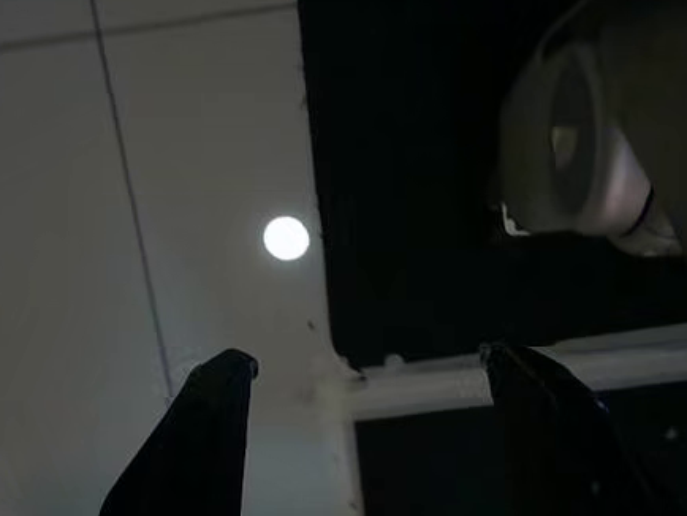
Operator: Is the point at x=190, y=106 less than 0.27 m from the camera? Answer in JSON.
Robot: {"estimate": false}
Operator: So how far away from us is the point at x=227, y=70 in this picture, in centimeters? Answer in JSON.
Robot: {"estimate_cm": 61.3}
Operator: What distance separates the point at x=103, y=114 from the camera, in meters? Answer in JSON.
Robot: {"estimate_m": 0.626}
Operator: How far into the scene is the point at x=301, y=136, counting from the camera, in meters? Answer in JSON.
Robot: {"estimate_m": 0.629}
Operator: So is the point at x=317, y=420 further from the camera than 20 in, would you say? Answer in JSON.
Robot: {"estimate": true}
